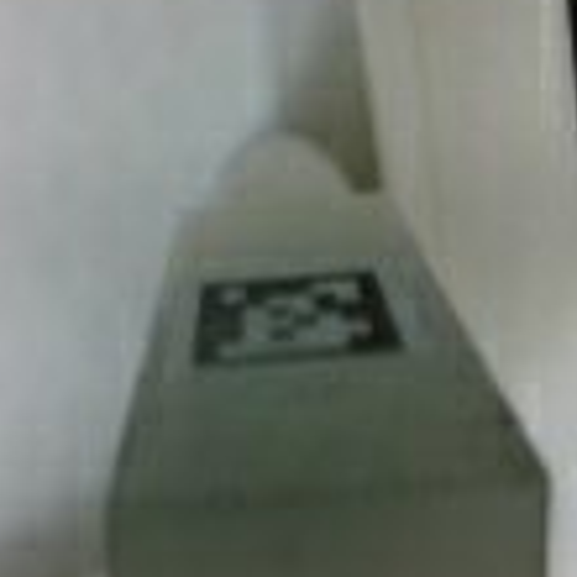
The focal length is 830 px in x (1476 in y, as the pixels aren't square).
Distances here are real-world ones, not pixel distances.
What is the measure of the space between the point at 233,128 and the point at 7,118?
0.041 metres

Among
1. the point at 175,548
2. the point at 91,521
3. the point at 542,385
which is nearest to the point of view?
the point at 175,548

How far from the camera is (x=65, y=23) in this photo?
145 mm

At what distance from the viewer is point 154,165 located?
14.9 centimetres

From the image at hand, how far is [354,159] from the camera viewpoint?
149 mm

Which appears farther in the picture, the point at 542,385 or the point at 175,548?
the point at 542,385

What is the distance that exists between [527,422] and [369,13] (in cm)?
4.3

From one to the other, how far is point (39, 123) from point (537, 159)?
0.085 m

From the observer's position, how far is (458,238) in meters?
0.125

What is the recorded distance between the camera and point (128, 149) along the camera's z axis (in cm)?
14.8

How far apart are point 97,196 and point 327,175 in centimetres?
4.2

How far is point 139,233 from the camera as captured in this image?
150 millimetres

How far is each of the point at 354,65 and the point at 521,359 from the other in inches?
1.64

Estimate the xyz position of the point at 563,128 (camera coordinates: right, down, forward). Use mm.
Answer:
(40, -13, 122)

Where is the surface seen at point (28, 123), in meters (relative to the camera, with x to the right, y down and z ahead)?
(-0.047, -0.017, 0.148)

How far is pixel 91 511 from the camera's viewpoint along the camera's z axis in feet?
0.516

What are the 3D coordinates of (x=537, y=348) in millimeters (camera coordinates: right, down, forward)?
(38, 5, 127)

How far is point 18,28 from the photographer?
14.5cm

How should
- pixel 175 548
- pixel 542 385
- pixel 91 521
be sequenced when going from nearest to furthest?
pixel 175 548
pixel 542 385
pixel 91 521

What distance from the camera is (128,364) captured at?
0.154 meters

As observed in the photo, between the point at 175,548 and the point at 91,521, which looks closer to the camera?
the point at 175,548

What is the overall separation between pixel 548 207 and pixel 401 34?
0.026 meters

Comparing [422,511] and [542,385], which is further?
[542,385]
